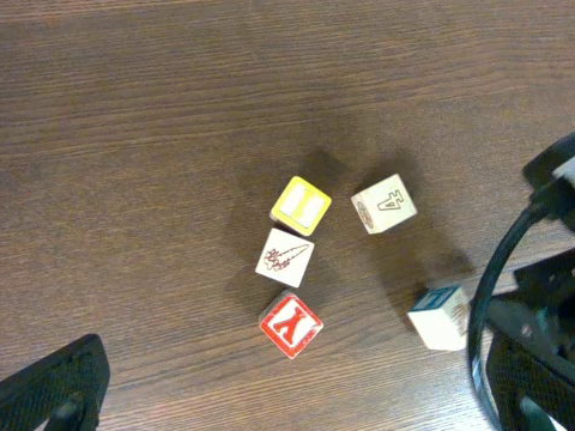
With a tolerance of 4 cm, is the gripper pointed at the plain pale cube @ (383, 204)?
no

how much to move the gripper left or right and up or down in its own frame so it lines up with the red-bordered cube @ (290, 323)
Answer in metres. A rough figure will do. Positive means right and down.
(-0.01, 0.10)

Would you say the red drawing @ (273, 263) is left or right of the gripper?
left

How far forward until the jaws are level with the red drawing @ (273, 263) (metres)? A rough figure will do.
0.14

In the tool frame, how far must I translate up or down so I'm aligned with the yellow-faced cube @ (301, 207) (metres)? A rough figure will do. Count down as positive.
0.03

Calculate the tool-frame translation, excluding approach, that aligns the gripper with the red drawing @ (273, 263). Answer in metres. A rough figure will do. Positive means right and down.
(-0.02, 0.06)

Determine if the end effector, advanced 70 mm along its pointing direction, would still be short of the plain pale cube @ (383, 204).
yes

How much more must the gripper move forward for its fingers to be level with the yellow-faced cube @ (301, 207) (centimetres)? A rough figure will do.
16

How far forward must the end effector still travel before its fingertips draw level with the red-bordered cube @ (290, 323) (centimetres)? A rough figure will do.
12

